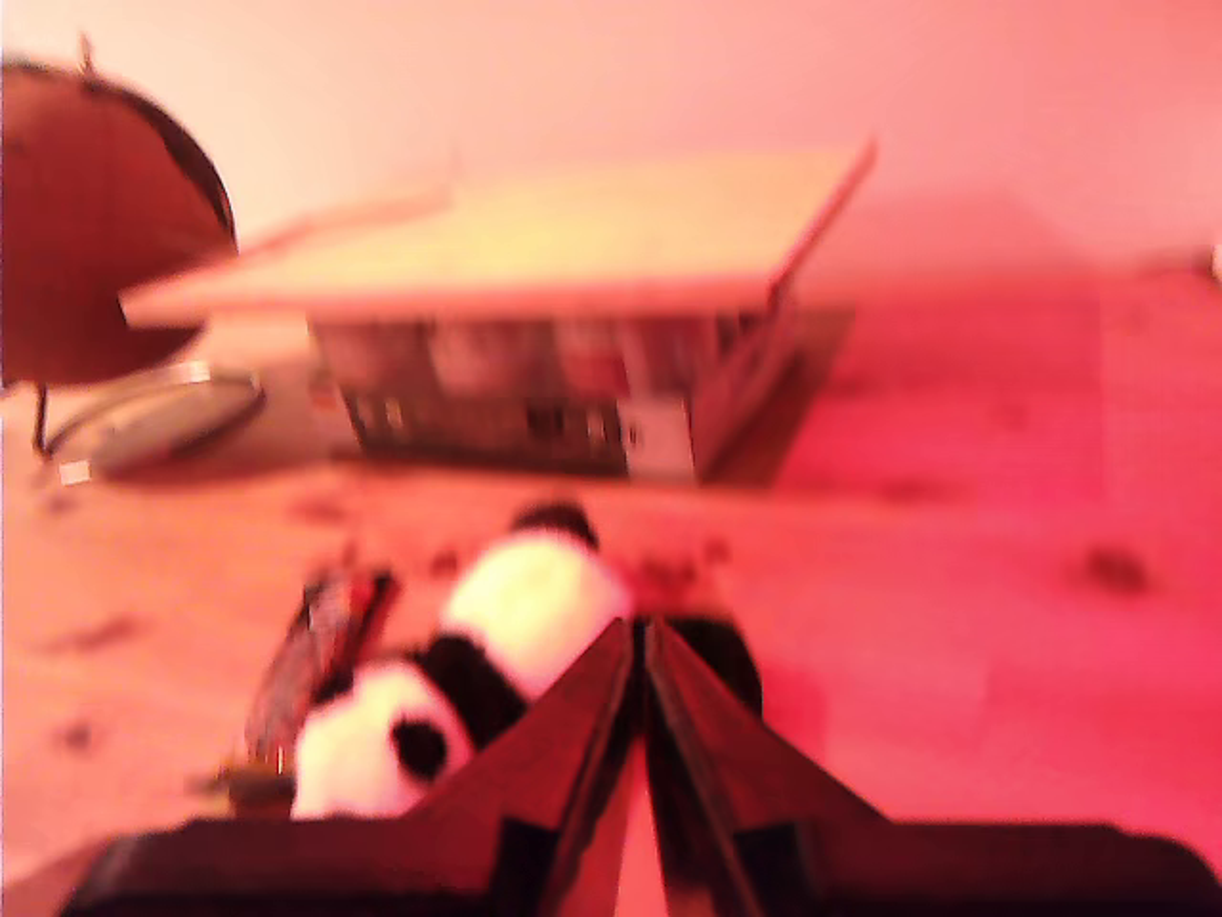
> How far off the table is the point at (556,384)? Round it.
6 centimeters
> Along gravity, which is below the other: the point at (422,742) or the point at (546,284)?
The point at (422,742)
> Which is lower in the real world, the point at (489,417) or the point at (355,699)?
The point at (489,417)
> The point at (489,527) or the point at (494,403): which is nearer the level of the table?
The point at (489,527)
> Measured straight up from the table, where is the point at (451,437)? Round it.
2 centimeters
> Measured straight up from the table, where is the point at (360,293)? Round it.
14 centimeters
